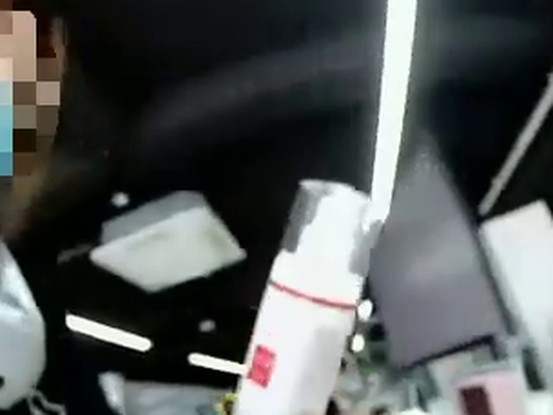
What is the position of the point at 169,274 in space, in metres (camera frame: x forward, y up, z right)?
(2.989, -0.524, -0.865)

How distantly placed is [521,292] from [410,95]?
2705 mm

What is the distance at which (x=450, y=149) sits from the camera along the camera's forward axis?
324.6 cm

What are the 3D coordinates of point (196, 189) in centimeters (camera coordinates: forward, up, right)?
(280.7, 14.2, -58.6)

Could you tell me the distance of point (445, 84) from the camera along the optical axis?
8.384 feet

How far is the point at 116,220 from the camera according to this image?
2.610 meters

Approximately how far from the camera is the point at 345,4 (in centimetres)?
206.8

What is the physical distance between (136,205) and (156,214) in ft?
0.810

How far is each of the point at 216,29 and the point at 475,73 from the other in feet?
6.118

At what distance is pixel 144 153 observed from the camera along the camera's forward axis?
93.51 inches

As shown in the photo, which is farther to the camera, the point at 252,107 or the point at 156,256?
the point at 156,256

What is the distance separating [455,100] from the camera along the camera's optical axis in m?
2.727

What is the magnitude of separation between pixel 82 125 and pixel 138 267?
1.201 meters

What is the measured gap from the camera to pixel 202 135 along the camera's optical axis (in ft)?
7.913

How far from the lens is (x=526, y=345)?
11.143ft

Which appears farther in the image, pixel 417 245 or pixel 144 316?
pixel 144 316

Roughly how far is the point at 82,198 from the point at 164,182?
60.0 cm

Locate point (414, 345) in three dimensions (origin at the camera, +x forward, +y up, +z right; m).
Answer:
(0.821, -0.317, 0.325)

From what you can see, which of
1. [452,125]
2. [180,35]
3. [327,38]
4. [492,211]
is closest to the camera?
[180,35]

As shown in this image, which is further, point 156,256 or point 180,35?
point 156,256

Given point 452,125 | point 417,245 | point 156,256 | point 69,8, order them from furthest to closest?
point 452,125, point 156,256, point 69,8, point 417,245

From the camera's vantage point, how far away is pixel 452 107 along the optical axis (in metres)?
2.786

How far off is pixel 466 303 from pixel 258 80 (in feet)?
6.330
